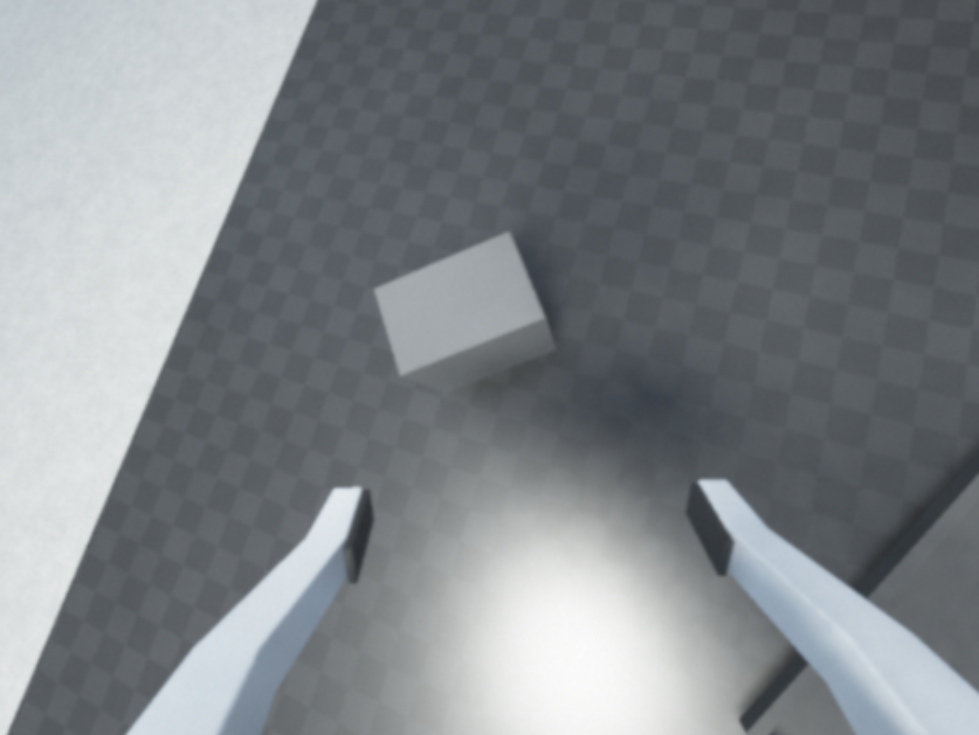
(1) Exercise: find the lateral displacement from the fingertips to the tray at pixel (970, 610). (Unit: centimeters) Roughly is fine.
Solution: 20 centimeters right
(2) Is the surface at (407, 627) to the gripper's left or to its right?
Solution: left
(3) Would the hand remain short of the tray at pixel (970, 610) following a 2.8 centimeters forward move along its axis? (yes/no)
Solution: yes
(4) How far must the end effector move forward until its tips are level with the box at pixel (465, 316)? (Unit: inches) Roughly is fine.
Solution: approximately 4 inches
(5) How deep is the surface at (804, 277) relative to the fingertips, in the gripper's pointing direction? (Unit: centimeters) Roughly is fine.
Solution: approximately 15 centimeters
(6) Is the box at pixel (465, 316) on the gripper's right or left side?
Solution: left
